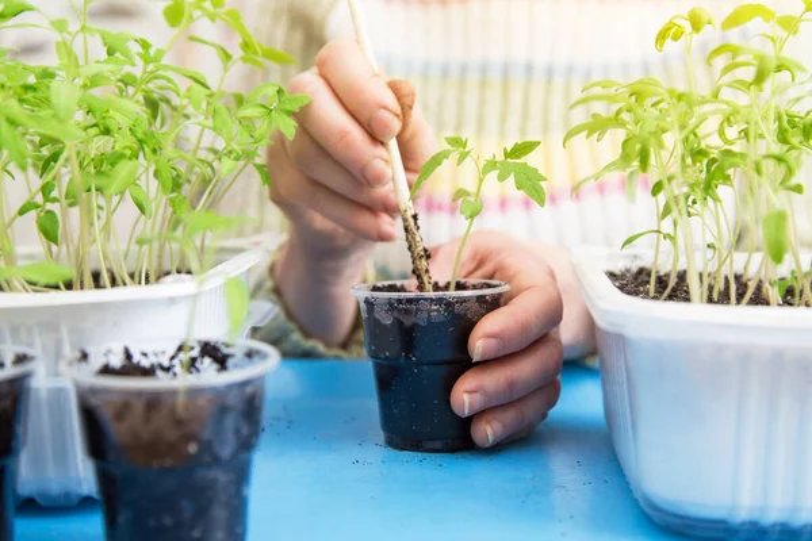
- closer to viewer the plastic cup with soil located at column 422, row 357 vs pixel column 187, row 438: pixel column 187, row 438
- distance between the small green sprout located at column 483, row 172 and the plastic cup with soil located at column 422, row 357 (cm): 9
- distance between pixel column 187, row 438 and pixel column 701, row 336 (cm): 20
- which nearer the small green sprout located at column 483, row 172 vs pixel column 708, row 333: pixel column 708, row 333
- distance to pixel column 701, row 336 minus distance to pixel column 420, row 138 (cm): -19
